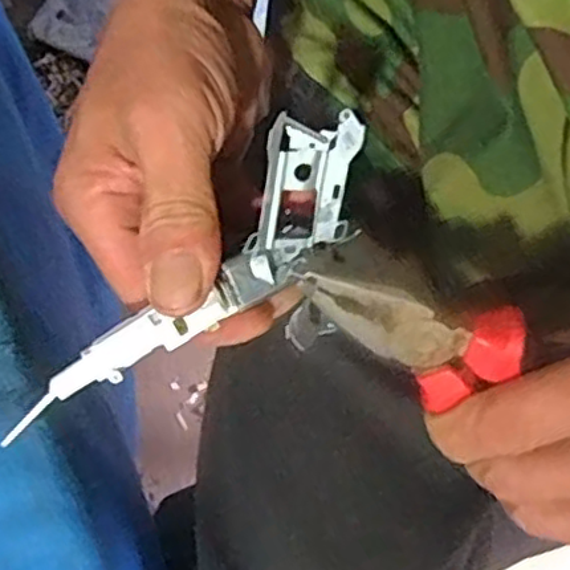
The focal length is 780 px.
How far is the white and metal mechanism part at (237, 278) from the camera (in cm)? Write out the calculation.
Edges: (289, 116), (2, 446)
Real span ≈ 14.3 cm
Apparent span = √((289 − 2)² + (446 − 116)²) = 437 px
Distance from the camera = focal length × real span / apparent span = 780 × 14.3 / 437 = 25.5 cm
